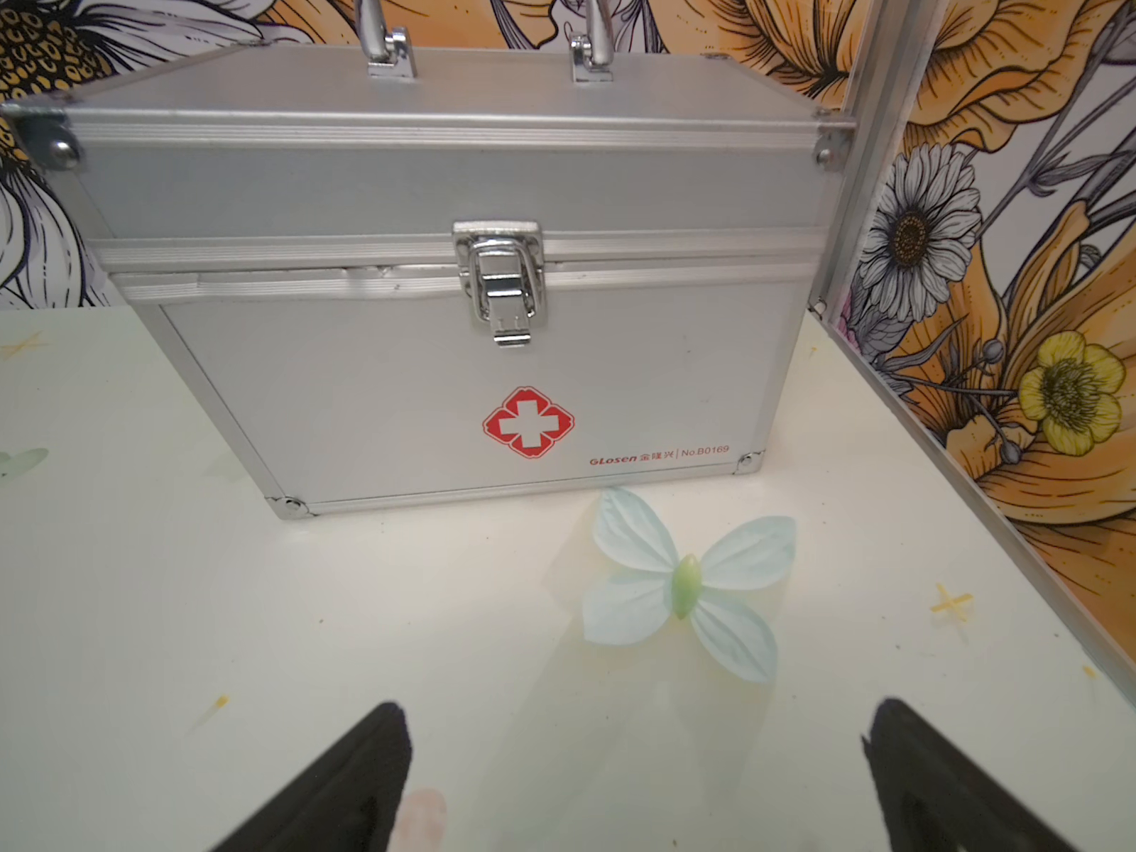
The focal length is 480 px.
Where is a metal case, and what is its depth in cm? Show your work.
Position in the image: (463, 279)
Edge pixels: (114, 281), (834, 210)
Span in pixels = sqrt((834 - 114)^2 + (281 - 210)^2) = 723 px
True span ≈ 25.0 cm
Distance from the camera = focal length * true span / span in pixels = 480 * 25.0 / 723 = 16.6 cm
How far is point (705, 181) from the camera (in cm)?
16.8
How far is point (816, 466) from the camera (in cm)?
28.2
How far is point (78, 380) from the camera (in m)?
0.31
